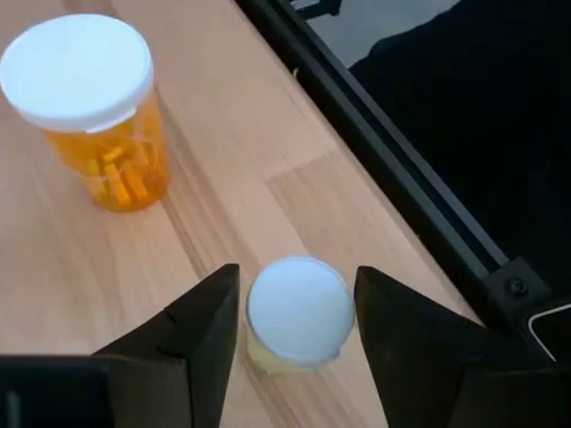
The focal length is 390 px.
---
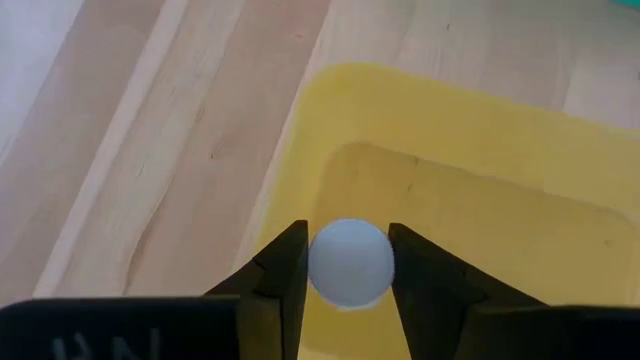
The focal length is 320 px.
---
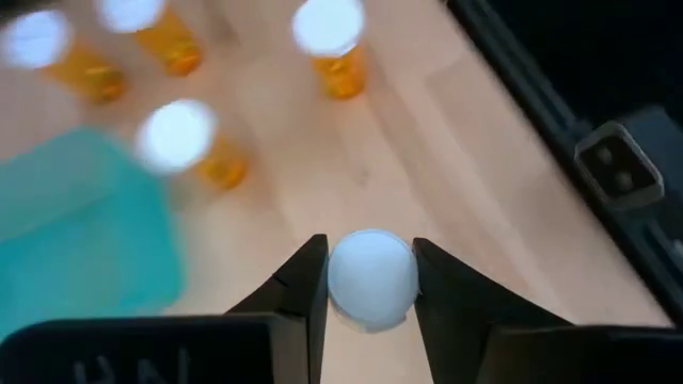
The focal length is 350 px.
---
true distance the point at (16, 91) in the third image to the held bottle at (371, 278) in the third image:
42.9 centimetres
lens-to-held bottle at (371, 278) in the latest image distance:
9.4 centimetres
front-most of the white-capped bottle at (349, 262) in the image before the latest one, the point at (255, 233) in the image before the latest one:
the white-capped bottle at (349, 262) in the image before the latest one
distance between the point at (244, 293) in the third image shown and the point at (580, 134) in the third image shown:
26.0 centimetres
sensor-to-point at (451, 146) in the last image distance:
25.4 centimetres
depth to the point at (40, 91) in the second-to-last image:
18.9 centimetres
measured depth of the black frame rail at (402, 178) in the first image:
18.8 centimetres
